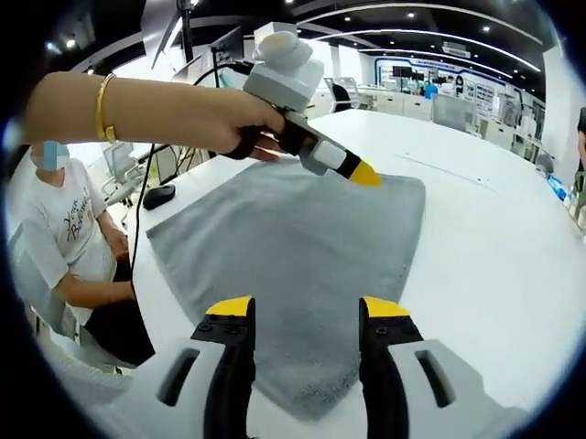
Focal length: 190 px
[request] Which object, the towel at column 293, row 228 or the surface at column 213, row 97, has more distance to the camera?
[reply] The towel at column 293, row 228
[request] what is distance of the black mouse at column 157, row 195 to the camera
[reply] Approximately 0.360 m
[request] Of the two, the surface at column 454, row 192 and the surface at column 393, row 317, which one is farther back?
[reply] The surface at column 454, row 192
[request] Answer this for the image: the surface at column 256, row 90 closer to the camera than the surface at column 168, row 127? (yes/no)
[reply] No
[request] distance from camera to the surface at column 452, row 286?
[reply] Approximately 0.155 m
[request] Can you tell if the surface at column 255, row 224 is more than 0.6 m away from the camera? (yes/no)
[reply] No
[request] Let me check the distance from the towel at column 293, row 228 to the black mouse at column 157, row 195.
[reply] Approximately 0.347 m
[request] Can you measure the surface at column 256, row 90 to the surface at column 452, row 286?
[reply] Approximately 0.288 m
